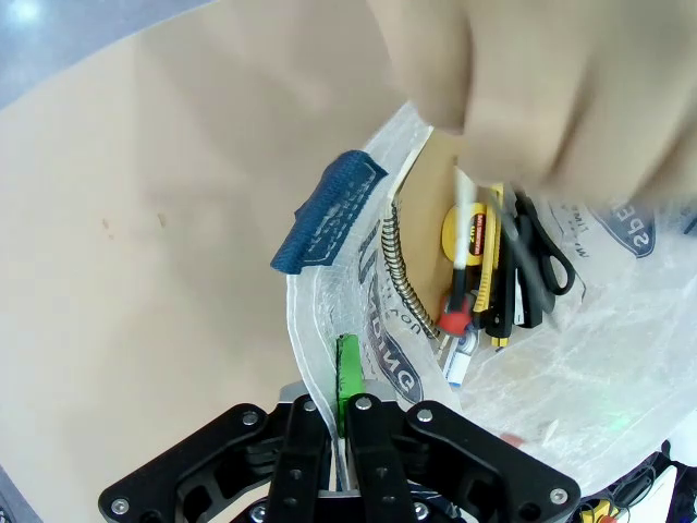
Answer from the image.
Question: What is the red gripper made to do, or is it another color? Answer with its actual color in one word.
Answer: Black

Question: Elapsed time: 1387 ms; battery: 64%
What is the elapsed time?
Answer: The elapsed time is 1387 ms.

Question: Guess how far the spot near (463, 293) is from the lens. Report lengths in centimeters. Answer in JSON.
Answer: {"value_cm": 35.8}

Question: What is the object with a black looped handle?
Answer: It looks like a pair of scissors.

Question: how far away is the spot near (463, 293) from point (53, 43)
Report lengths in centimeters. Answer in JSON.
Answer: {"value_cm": 50.0}

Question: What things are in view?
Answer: A robot gripper, a translucent bag, a hand, scissors, a metal coil, and various yellow, black and red tools are in view.

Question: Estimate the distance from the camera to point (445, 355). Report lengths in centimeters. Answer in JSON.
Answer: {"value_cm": 37.1}

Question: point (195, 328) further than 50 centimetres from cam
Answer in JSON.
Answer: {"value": false}

